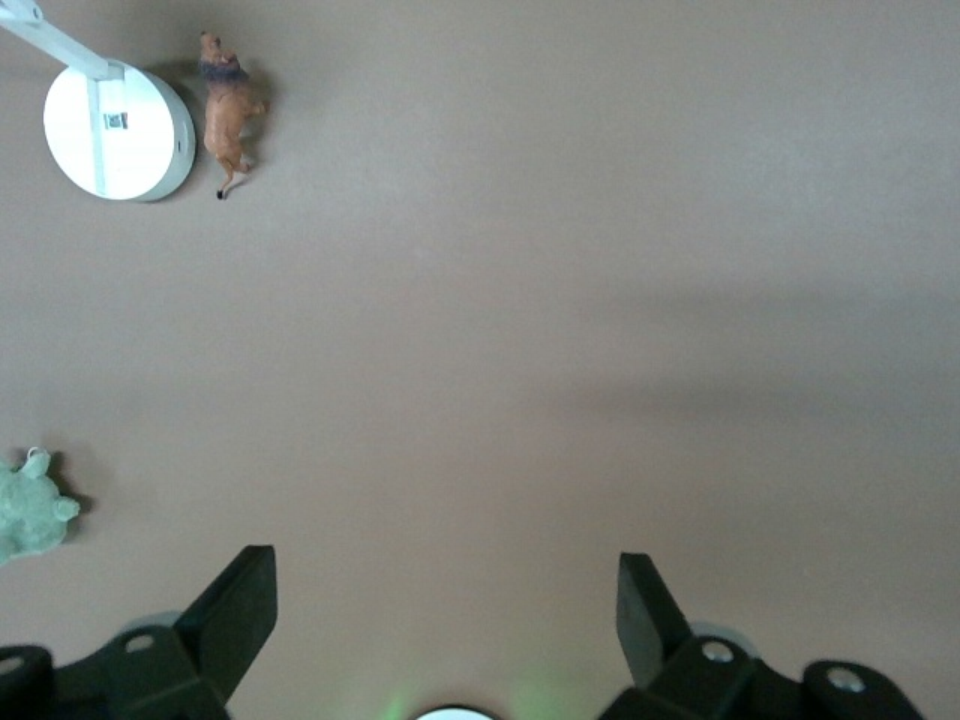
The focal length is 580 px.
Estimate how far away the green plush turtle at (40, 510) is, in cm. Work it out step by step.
True span ≈ 11.2 cm
Edges: (40, 447), (40, 554)
Span in pixels = 554 - 447 = 107 px
Depth = focal length * true span / span in pixels = 580 * 11.2 / 107 = 60.7 cm
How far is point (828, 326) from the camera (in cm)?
55.1
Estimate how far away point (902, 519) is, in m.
0.593
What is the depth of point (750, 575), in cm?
61.5
